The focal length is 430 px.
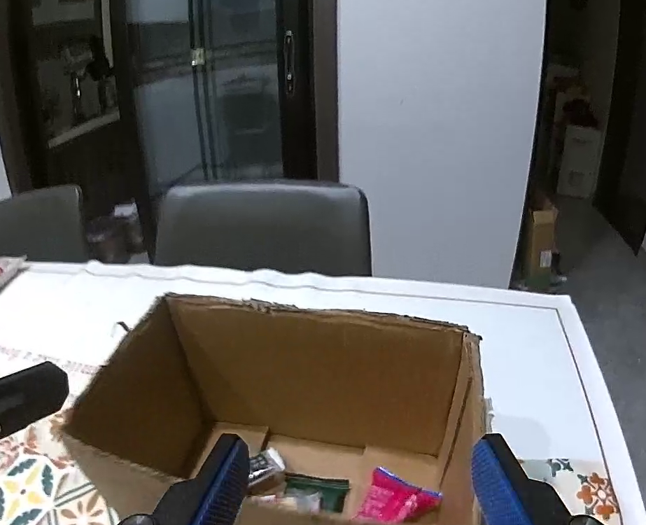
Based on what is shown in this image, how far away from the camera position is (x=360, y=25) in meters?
1.106

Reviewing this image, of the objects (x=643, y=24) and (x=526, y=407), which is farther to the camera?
(x=643, y=24)

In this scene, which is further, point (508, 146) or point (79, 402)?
point (508, 146)

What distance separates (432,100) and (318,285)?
0.824m

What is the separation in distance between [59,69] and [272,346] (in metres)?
2.971

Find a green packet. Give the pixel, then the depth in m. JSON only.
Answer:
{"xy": [325, 488], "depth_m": 0.306}

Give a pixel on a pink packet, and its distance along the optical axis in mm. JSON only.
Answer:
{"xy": [393, 496], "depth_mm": 274}

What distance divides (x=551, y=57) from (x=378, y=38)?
2.930 meters

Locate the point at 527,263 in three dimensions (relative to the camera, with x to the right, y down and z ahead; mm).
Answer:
(692, -11, 1356)

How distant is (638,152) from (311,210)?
2.649 m

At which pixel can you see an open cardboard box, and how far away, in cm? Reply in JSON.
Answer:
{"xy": [320, 360], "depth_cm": 30.3}

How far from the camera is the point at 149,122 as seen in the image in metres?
1.502

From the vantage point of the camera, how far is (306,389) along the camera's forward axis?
0.323m

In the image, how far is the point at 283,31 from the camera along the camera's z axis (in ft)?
4.053

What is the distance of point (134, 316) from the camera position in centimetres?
56.5

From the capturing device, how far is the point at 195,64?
135.8 centimetres

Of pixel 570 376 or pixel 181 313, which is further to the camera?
pixel 570 376

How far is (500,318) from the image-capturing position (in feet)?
1.702

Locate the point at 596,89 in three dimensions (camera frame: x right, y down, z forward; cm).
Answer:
(210.7, -147.4, 274.1)

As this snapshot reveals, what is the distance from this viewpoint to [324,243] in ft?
2.156
